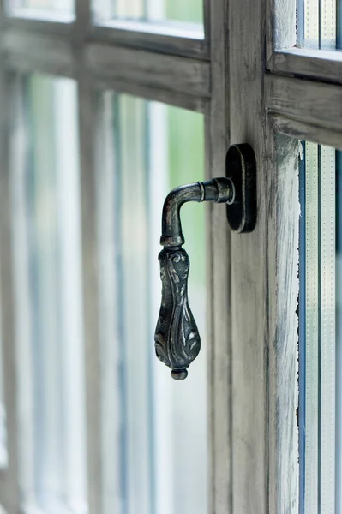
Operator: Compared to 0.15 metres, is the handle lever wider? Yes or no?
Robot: no
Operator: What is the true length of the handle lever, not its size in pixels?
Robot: around 0.163 metres
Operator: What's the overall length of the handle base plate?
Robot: around 0.063 metres
